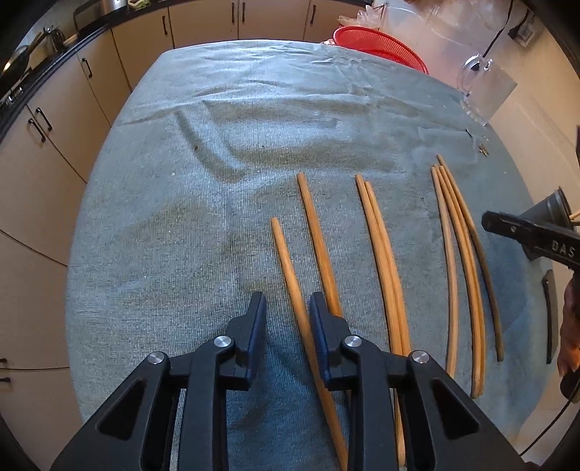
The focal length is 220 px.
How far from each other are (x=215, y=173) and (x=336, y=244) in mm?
103

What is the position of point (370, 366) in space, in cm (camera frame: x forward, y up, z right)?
(6.0, -4.1, 2.7)

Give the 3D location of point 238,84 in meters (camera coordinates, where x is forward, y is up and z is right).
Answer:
(0.202, 0.178, -0.056)

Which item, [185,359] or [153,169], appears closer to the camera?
[185,359]

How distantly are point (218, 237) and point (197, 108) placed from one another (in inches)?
5.69

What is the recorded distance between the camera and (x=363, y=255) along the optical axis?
0.146 m

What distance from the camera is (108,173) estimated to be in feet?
0.470

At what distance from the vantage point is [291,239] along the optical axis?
0.144 m

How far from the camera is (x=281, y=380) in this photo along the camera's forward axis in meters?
0.112

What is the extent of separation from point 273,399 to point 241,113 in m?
0.229

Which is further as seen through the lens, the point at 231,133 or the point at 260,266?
the point at 231,133

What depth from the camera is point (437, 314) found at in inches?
5.42

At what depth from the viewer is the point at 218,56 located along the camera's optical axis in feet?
0.760

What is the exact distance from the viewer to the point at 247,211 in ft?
0.481

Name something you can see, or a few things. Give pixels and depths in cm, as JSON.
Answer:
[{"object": "blue cloth", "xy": [181, 217], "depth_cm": 13.9}]

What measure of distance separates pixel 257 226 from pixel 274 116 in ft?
0.377

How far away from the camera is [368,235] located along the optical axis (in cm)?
15.3

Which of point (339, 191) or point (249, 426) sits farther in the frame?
point (339, 191)
